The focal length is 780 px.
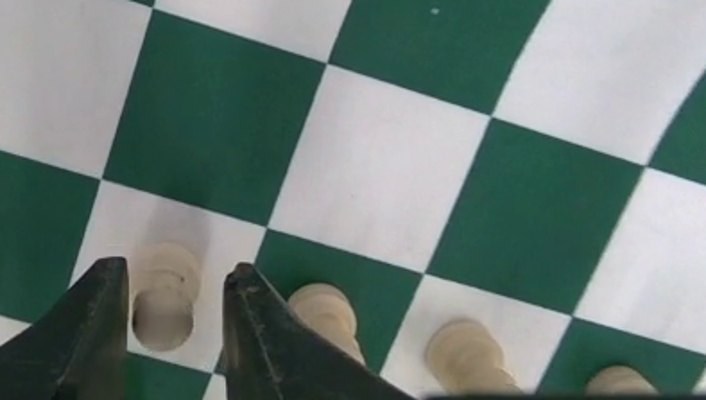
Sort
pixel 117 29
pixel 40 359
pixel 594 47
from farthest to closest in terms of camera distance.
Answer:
pixel 594 47 > pixel 117 29 > pixel 40 359

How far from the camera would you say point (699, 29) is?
0.174 meters

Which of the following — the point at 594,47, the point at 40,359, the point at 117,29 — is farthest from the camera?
the point at 594,47

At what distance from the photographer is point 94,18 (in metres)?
0.145

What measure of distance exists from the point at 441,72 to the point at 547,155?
0.099 feet

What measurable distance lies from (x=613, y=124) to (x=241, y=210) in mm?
80

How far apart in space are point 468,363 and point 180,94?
85 millimetres

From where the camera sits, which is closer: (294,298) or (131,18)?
(131,18)

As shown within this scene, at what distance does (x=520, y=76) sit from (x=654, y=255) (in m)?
0.054

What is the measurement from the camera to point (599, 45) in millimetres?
171

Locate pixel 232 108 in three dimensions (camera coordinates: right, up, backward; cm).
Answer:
(-2.5, 1.9, -15.8)

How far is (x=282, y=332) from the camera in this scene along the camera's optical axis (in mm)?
103

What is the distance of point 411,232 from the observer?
175 millimetres

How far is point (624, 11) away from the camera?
0.169 m

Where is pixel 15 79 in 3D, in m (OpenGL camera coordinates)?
(-0.067, 0.024, -0.145)

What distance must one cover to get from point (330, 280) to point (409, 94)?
0.144 ft

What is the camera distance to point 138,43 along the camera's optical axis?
5.86 inches

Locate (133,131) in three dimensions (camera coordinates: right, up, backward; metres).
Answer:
(-0.045, 0.014, -0.154)

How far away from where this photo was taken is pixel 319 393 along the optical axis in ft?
0.274

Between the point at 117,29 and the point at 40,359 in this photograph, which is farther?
the point at 117,29

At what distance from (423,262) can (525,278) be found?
0.024m

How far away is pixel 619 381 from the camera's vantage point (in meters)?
0.195
